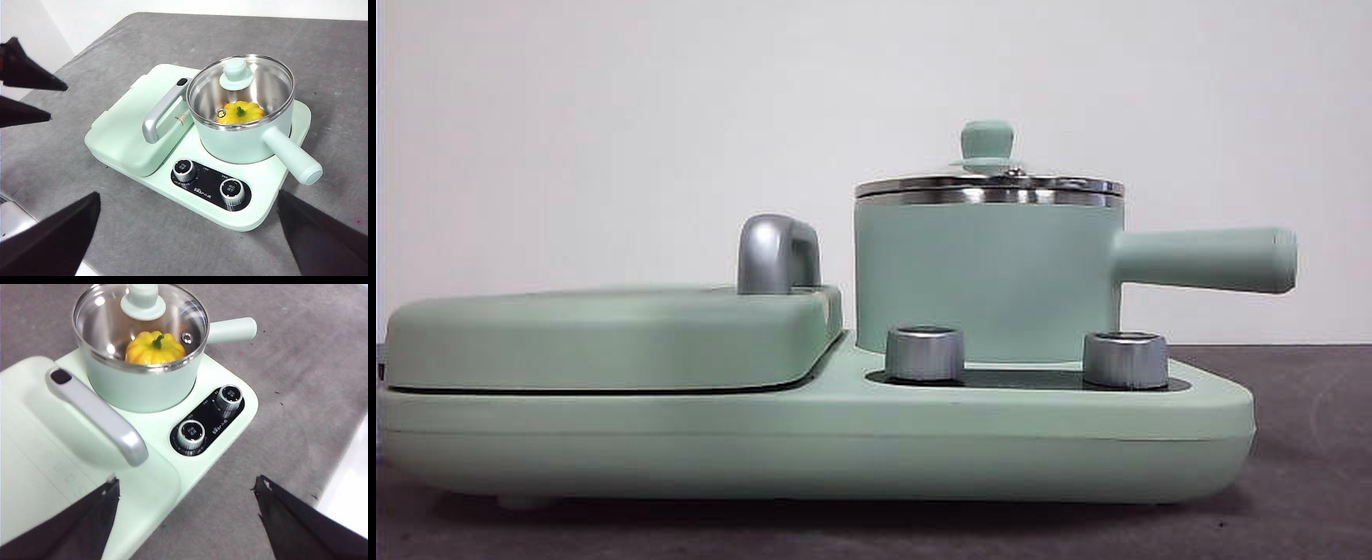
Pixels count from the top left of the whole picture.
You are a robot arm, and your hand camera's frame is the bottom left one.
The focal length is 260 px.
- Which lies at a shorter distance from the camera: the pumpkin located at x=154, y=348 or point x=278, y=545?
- Point x=278, y=545.
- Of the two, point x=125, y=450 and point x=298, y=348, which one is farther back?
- Point x=298, y=348.
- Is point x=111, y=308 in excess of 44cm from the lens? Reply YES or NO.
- NO.
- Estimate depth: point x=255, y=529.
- Roughly 34.5cm.
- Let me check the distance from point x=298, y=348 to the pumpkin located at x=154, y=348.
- Roughly 34.7cm.
